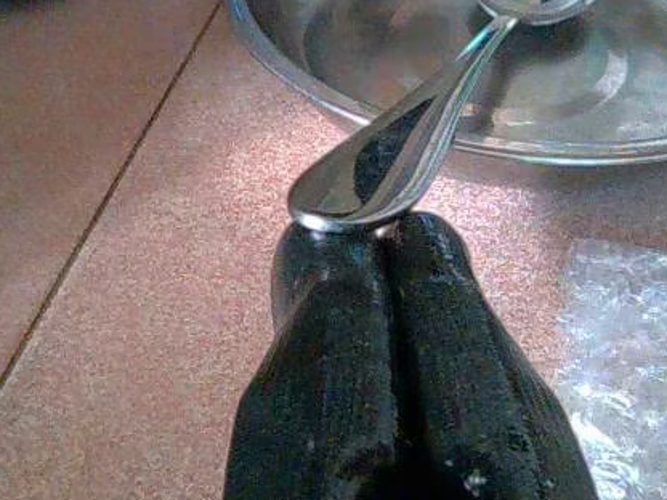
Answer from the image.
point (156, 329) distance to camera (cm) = 14.2
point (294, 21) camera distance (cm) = 19.6
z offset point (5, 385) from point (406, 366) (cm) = 6.9
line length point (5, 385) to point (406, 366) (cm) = 10.4
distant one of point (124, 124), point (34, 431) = point (124, 124)
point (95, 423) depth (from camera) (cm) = 13.0
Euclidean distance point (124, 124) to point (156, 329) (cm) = 7.2
